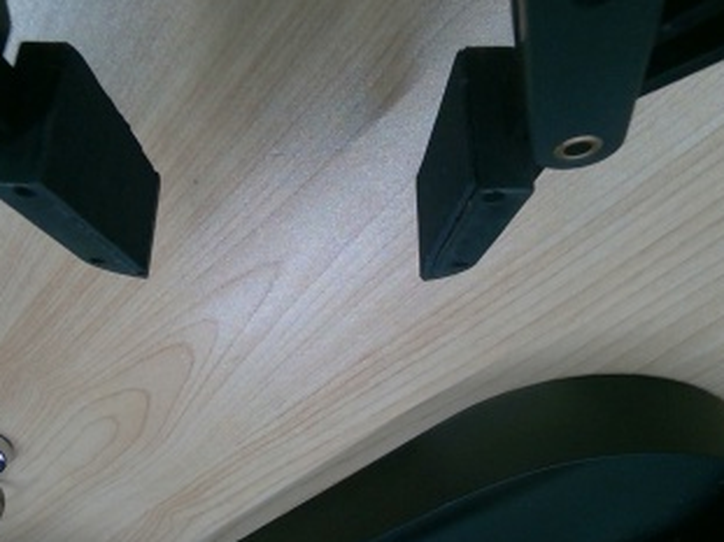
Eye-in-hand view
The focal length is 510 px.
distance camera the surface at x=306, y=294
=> Approximately 15.2 centimeters.
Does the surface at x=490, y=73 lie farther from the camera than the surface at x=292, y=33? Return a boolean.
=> False
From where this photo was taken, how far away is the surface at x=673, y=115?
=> Approximately 12.4 centimeters.
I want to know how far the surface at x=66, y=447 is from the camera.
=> Approximately 19.3 centimeters.
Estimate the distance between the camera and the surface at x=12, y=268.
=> Approximately 14.1 centimeters.
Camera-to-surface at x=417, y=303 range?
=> Approximately 15.7 centimeters.
